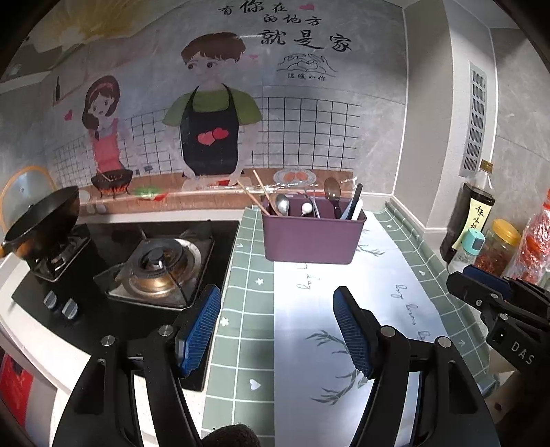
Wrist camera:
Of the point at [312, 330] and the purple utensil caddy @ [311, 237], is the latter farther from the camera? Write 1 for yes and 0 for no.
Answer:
1
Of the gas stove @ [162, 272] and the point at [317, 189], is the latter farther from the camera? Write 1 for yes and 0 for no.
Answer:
1
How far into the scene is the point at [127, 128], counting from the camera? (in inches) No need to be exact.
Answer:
Depth: 18 inches.
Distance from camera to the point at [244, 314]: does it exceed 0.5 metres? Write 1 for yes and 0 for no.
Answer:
0
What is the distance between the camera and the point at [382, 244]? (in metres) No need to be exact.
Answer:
It's 0.47 metres away.
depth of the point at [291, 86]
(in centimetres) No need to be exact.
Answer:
The depth is 44 centimetres.
